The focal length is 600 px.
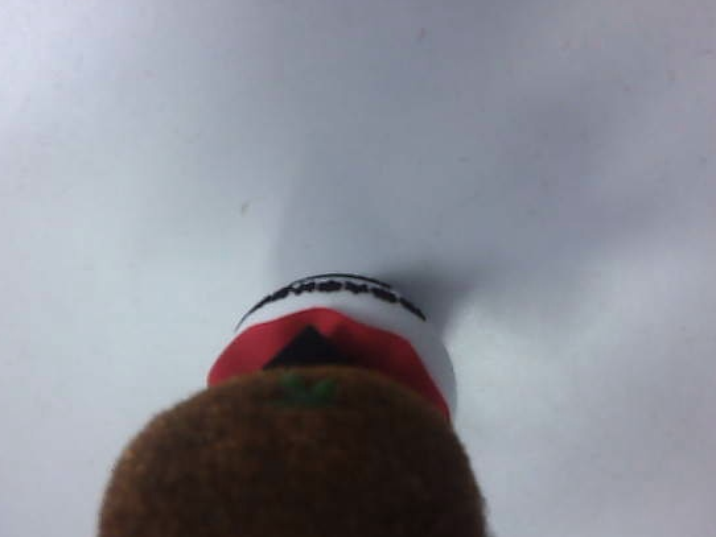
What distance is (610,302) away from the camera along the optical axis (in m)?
0.15

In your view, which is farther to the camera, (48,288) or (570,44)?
(48,288)

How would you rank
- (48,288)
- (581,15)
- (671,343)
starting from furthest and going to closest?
(48,288) → (671,343) → (581,15)

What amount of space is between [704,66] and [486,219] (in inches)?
2.26

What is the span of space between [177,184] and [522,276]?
3.74 inches

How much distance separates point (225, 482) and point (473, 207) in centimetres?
10.3

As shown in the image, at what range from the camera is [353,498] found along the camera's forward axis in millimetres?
68

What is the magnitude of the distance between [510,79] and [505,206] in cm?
3.0

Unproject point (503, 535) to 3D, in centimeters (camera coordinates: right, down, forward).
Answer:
(4.5, 8.1, 18.3)

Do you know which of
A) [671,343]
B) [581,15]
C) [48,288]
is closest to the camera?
[581,15]

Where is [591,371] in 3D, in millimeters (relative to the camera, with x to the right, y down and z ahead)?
(63, 28, 162)

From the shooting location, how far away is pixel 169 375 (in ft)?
0.60

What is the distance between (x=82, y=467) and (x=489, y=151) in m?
0.17

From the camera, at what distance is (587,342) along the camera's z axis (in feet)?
0.52

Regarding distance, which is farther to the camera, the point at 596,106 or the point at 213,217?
the point at 213,217

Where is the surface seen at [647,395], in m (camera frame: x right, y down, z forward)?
(0.077, 0.034, 0.161)

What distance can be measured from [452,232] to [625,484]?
3.50 inches

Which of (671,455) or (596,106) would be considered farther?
(671,455)

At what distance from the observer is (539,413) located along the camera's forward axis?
16.8 centimetres

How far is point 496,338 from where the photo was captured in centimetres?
16.3

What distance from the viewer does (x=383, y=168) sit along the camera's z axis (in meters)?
0.15

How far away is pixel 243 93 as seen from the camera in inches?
5.99

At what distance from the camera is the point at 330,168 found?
15.5 centimetres
